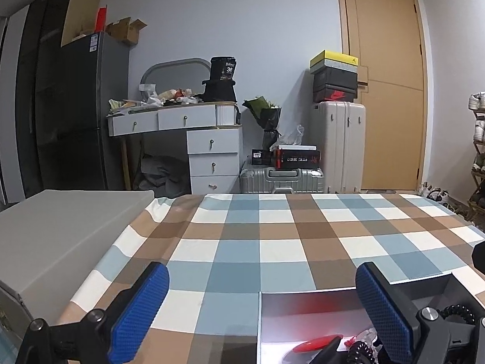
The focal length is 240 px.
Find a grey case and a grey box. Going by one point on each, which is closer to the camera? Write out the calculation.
Grey case: at (256, 178), depth ≈ 130.5 cm
Grey box: at (312, 316), depth ≈ 17.2 cm
Comparison: 17.2 < 130.5
Closer: grey box
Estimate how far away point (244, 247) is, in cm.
35.0
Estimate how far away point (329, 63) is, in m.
1.357
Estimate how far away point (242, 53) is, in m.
1.664
